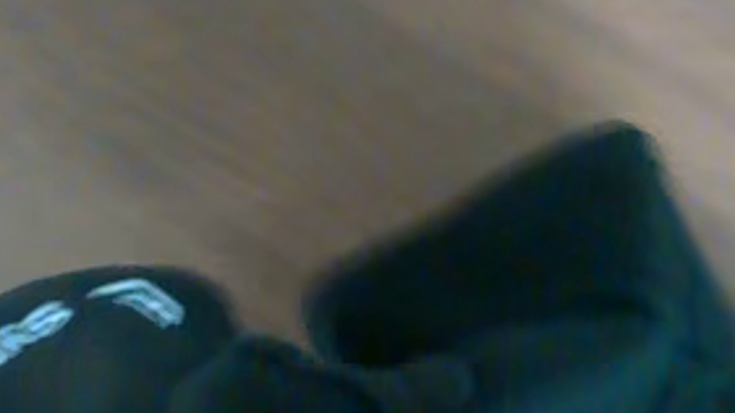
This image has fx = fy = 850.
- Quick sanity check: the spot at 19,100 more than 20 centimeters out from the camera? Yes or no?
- yes
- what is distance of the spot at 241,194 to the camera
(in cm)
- 35.0 centimeters
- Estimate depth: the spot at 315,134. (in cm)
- 35.4 centimeters
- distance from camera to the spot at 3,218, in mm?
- 341 millimeters
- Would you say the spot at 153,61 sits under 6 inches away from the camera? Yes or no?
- no
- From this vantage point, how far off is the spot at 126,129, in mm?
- 348 millimeters
